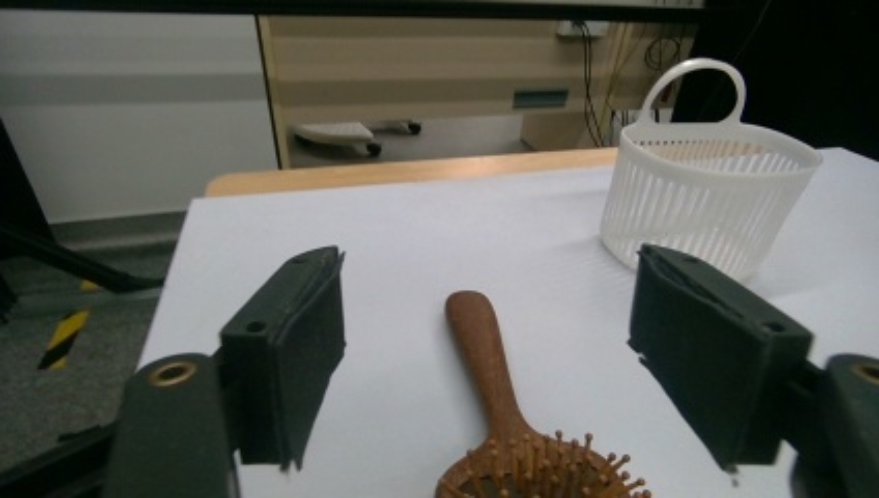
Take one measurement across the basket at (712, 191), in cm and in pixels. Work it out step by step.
Physical size ≈ 12.8 cm
Edge pixels: (621, 131), (780, 227)
Size in the image = sqrt((780 - 621)^2 + (227 - 131)^2) = 186 px
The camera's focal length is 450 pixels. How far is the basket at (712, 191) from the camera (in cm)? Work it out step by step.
Distance = focal length * physical size / size in the image = 450 * 12.8 / 186 = 31.0 cm
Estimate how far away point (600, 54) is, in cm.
152.1
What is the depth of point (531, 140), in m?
2.094
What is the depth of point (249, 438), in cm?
7.1
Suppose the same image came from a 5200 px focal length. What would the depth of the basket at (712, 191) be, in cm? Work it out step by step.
Distance = focal length * physical size / size in the image = 5200 * 12.8 / 186 = 357.8 cm
